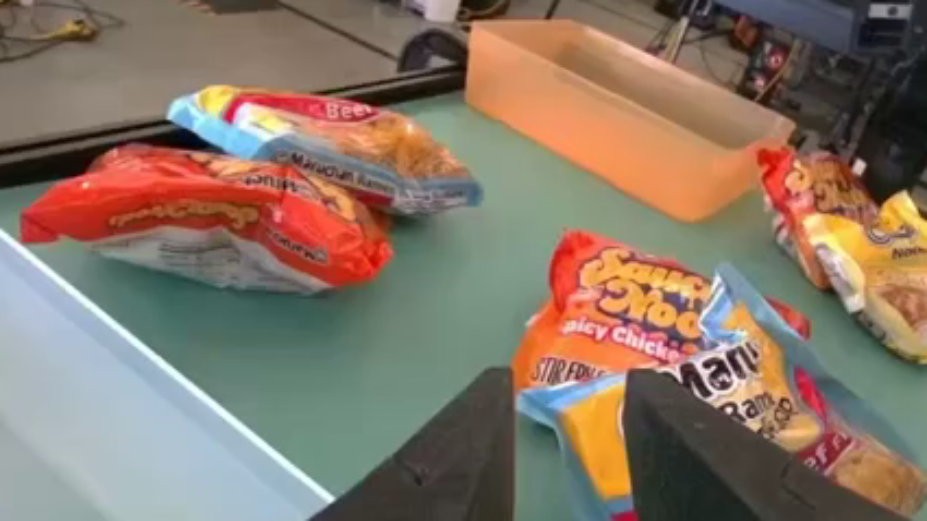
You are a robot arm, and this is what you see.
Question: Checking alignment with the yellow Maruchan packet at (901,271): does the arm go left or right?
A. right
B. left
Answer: A

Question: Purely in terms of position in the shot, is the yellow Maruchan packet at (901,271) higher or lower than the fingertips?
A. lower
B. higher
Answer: B

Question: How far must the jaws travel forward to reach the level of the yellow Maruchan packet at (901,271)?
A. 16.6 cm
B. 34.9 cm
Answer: B

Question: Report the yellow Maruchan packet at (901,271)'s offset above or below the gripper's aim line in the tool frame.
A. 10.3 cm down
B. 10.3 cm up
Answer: A

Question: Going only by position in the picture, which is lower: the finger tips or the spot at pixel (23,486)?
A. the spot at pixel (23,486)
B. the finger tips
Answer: A

